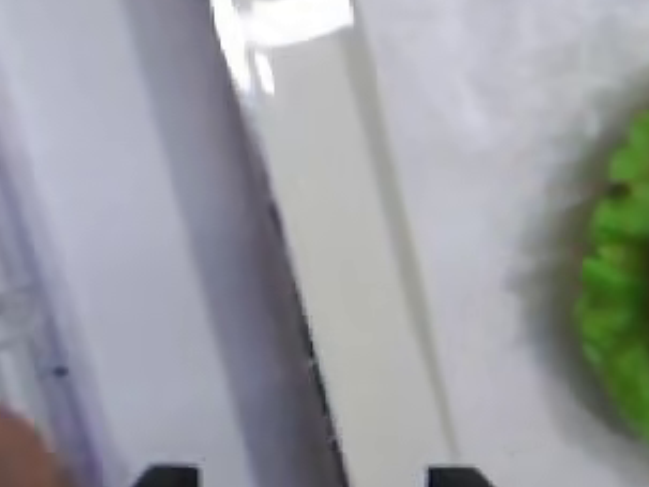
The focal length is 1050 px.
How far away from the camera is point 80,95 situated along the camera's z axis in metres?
0.254

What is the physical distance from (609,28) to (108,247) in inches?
5.32

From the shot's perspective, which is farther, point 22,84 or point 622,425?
point 622,425

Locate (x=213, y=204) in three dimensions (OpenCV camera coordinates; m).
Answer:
(-0.028, -0.010, 0.261)

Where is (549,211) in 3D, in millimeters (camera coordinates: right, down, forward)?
(57, -8, 268)

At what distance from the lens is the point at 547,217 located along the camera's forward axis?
26.8 centimetres

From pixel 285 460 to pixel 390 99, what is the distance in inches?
3.76

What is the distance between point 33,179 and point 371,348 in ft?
0.306

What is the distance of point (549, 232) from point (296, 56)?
0.254 ft

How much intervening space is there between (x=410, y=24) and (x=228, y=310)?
0.083 m

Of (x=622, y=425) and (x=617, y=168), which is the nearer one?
(x=617, y=168)

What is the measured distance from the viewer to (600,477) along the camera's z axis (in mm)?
276

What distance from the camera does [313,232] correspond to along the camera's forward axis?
0.261m

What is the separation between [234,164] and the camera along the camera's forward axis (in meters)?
0.260

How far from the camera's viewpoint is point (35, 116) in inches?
9.98

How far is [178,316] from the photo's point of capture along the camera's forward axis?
0.263 metres

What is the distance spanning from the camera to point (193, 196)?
26.0cm

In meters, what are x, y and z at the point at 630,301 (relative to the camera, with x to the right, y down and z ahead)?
(0.073, 0.014, 0.252)

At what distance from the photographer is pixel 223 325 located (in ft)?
0.867

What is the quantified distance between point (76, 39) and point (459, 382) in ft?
0.418
